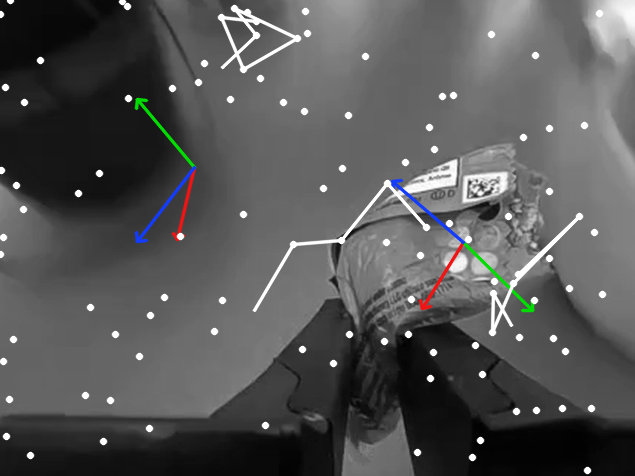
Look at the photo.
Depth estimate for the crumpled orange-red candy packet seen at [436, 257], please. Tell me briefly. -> Roughly 0.092 meters from the viewpoint.
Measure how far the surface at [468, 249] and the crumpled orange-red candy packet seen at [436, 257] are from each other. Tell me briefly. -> 0.006 meters or so.
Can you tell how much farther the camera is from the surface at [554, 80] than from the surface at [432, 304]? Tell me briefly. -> 0.342 meters farther.
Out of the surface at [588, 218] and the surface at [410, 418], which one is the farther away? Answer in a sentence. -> It would be the surface at [588, 218].
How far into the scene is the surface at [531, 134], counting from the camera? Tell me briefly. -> Looks like 0.395 meters.
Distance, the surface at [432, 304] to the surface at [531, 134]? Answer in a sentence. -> I'd say 0.358 meters.
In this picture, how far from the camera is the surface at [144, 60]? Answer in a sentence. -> I'd say 0.310 meters.
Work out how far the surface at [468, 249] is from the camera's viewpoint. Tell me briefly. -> 0.091 meters or so.
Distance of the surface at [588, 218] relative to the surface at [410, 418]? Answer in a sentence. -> It's about 0.208 meters.
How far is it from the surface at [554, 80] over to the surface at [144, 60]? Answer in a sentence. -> That's roughly 0.345 meters.
